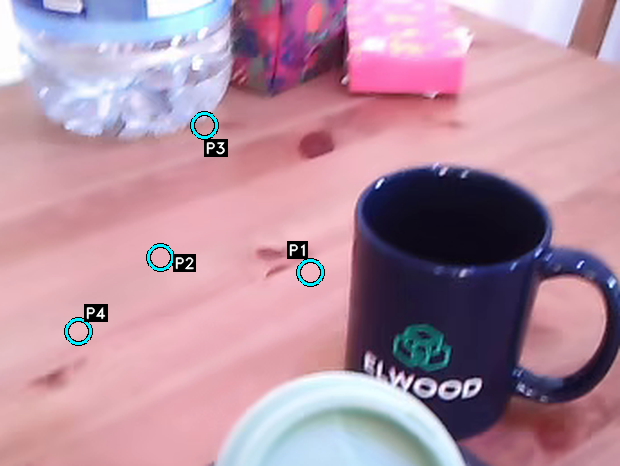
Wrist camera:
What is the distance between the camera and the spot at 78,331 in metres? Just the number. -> 0.417
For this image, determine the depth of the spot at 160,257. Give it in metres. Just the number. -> 0.473
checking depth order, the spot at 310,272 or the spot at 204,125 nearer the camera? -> spot at 310,272
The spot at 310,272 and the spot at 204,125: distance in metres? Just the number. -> 0.198
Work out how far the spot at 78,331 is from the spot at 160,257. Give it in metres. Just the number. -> 0.074
